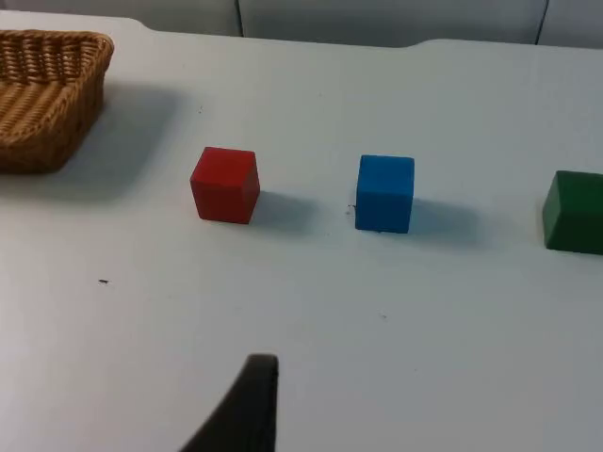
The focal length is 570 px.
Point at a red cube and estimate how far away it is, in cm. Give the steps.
Location: (225, 184)
Edge pixels: (221, 222), (229, 149)
Size in the image = √((229 - 221)² + (222 - 149)²) = 73 px
Real size ≈ 6.9 cm
Distance from the camera = focal length · real size / size in the image = 570 · 6.9 / 73 = 53.9 cm
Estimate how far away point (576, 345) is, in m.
0.44
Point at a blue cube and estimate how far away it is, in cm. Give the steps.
Location: (385, 193)
Edge pixels: (382, 231), (387, 156)
Size in the image = √((387 - 382)² + (231 - 156)²) = 75 px
Real size ≈ 6.9 cm
Distance from the camera = focal length · real size / size in the image = 570 · 6.9 / 75 = 52.4 cm
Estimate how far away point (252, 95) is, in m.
0.69
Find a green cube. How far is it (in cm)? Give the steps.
Location: (572, 211)
Edge pixels: (572, 171), (572, 251)
Size in the image = 251 - 171 = 80 px
Real size ≈ 6.9 cm
Distance from the camera = focal length · real size / size in the image = 570 · 6.9 / 80 = 49.2 cm
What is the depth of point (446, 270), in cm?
49.7
